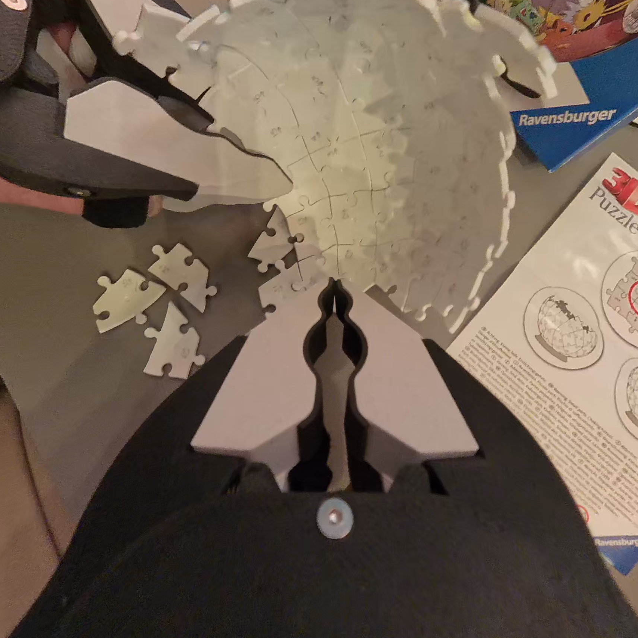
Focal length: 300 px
Please give distance of the instruction leaflet seen at (596, 341) from the shell seen at (363, 147). Give it in millimetres. Return JSON. -> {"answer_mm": 178}
I need to know which of point (570, 172) and the shell seen at (363, 147) is farther from the camera. Return JSON. -> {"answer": "point (570, 172)"}
Distance of point (562, 5) from the lens? Give it in millimetres. Return JSON. -> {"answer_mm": 136}
Which lies at the greater depth: point (363, 310) or the instruction leaflet seen at (596, 341)? Return JSON. -> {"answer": "instruction leaflet seen at (596, 341)"}
Who is nearer to the camera, point (331, 176) or point (349, 399)? Return JSON. -> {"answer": "point (349, 399)"}
Estimate depth: point (132, 304). Give it in millimetres. Return JSON. -> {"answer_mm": 175}
